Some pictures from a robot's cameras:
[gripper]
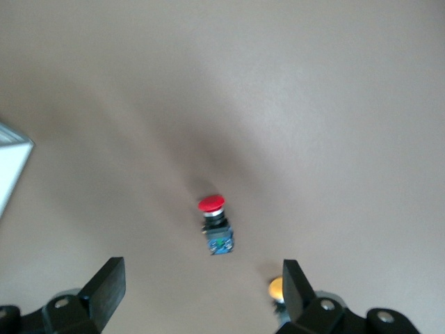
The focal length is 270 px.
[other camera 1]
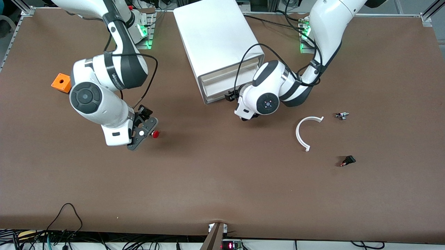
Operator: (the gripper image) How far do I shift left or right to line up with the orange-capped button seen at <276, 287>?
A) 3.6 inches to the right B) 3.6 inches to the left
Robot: A) 3.6 inches to the right
